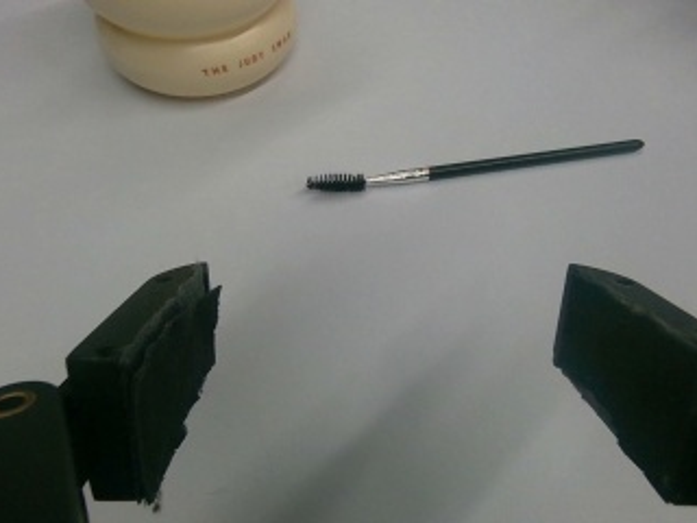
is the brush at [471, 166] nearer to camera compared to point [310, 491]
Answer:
No.
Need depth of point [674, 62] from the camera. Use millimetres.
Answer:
I'd estimate 286 millimetres.
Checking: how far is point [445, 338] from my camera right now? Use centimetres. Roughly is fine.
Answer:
18 centimetres, roughly.
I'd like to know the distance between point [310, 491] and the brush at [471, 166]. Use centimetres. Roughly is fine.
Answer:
Close to 16 centimetres.
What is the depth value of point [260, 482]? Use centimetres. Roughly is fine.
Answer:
Point [260, 482] sits about 15 centimetres away.
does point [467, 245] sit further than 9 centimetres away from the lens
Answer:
Yes.
